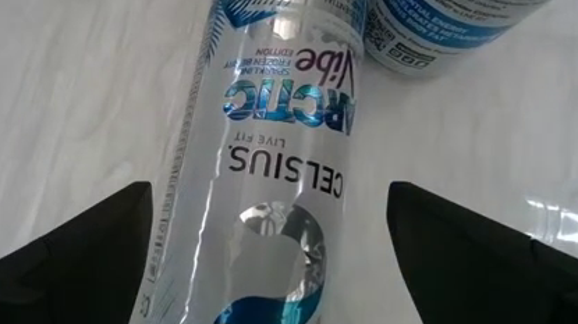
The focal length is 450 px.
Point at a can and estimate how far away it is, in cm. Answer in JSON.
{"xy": [251, 212], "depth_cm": 11.9}
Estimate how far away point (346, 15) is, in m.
0.14
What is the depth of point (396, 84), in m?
0.19
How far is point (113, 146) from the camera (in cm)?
17.8
